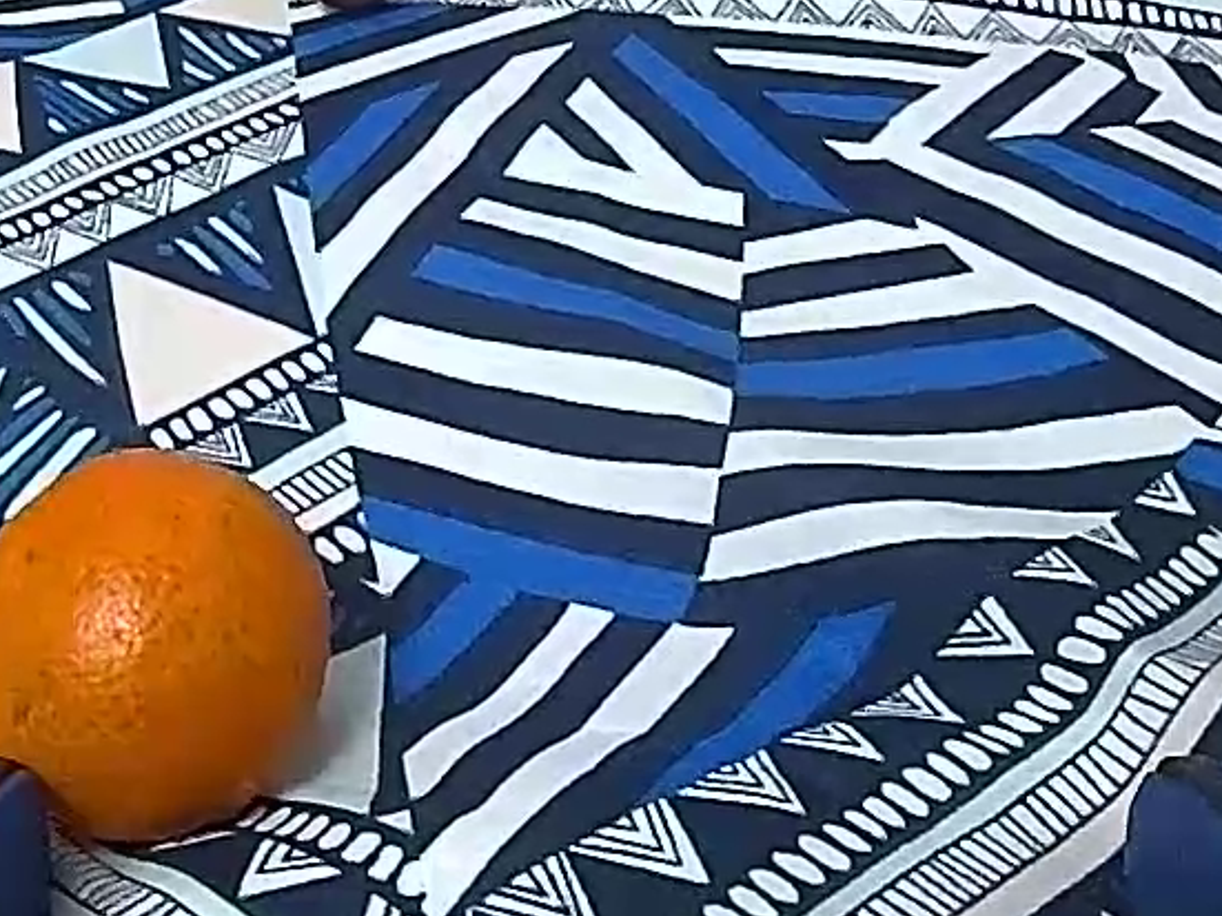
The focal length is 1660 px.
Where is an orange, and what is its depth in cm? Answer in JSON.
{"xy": [143, 642], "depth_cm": 14.8}
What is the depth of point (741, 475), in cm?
19.9
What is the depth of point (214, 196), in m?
0.25
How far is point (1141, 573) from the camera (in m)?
0.18
